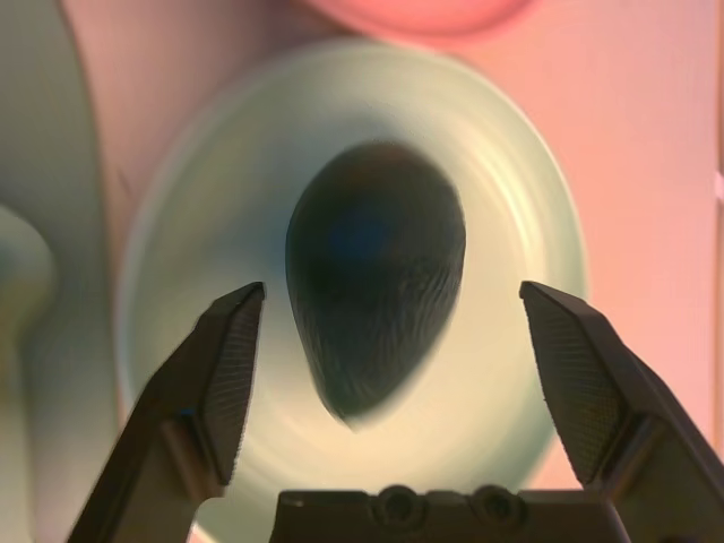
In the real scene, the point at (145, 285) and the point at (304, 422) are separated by 72 mm, point to point.
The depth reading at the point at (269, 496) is 154 mm.
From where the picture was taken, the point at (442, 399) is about 184 mm away.
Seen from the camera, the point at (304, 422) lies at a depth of 159 mm.
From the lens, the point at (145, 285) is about 132 mm away.
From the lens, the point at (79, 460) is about 127 mm away.
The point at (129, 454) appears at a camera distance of 69 mm.
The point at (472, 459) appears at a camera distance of 189 mm.
